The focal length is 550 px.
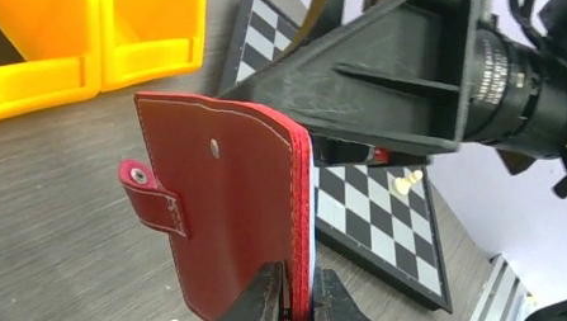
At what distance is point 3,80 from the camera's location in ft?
1.04

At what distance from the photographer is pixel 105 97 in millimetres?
429

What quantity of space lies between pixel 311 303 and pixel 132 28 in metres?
0.42

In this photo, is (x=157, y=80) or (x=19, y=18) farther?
(x=157, y=80)

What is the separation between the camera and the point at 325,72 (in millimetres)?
200

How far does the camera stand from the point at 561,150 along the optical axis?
301 millimetres

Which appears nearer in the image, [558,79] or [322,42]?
[322,42]

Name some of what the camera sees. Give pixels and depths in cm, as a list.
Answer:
- red holder [236,197]: 15.9 cm

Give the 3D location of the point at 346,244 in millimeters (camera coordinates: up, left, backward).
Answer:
(-77, -59, -495)

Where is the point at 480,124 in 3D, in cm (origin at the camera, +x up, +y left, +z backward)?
(1.7, -9.7, -26.8)

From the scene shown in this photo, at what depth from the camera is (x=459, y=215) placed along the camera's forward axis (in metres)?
0.79

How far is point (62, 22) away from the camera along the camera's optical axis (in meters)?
0.37

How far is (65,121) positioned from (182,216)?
0.757ft

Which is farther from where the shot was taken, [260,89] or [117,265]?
[117,265]

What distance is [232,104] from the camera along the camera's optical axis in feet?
0.48

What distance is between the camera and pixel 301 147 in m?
0.12

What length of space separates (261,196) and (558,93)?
198 millimetres

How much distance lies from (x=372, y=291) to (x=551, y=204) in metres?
0.36
